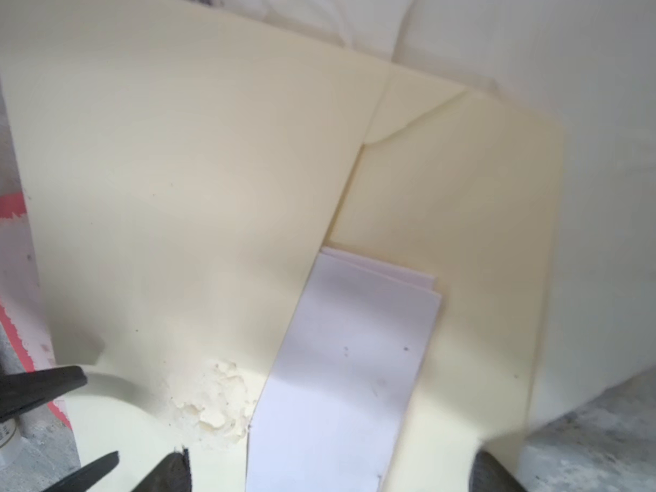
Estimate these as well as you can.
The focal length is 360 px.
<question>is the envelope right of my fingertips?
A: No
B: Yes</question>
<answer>A</answer>
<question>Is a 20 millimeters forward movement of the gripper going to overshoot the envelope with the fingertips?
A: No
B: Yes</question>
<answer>A</answer>
